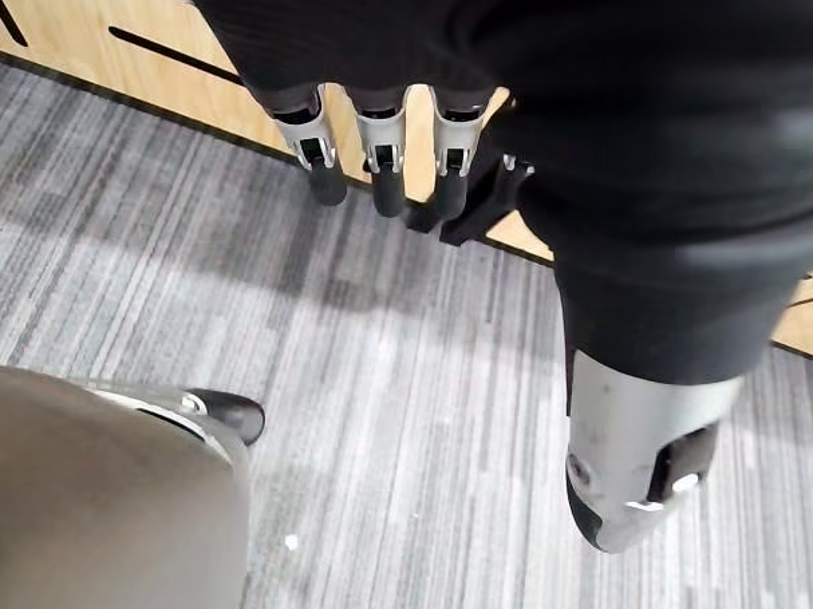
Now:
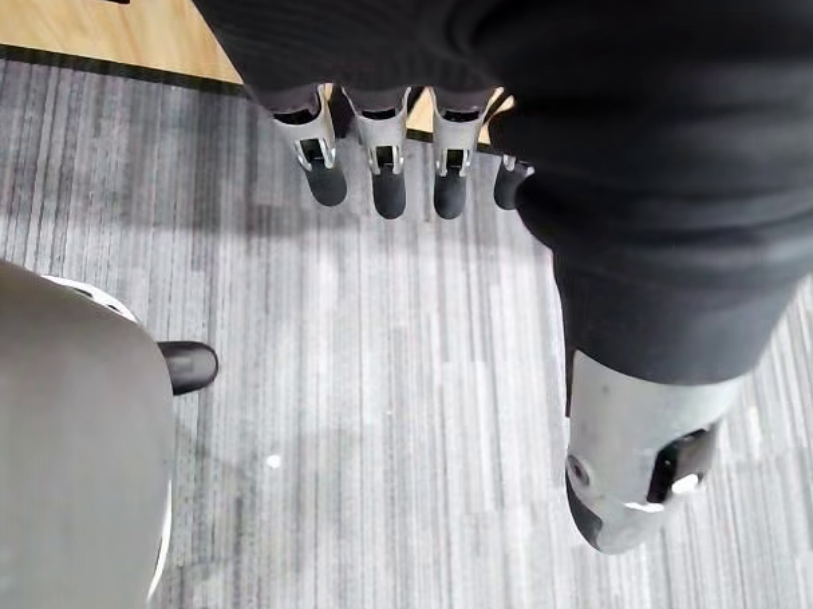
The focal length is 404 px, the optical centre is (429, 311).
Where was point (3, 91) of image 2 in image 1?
[151, 143]
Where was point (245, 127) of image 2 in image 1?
[344, 211]
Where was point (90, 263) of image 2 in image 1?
[181, 304]
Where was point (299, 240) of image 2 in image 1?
[366, 317]
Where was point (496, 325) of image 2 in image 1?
[540, 442]
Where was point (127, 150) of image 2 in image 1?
[241, 212]
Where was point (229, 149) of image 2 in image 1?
[327, 226]
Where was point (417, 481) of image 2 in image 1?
[430, 601]
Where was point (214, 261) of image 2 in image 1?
[288, 323]
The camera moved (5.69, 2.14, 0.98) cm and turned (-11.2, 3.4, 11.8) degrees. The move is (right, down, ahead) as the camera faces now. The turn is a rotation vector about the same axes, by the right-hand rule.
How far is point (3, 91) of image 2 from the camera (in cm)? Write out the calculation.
In image 1: (151, 143)
Lens distortion: too large to triangulate
Estimated depth ≈ 52.2 cm
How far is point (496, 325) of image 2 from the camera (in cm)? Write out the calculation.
In image 1: (540, 442)
Lens distortion: small
Without the rotation = (540, 442) rotated by (11.2, -3.4, -11.8) degrees = (526, 337)
Disparity in x = 526 − 496 = 30 px
Pixels from centre = 526 − 429 = 97 px
Depth = (focal length × move right − pixels from centre × move ahead) ÷ disparity = (404 × 5.69 − 97 × 0.98) ÷ 30 = (2298.76 − 95.06) ÷ 30 = 2203.7 ÷ 30 = 73.5 cm
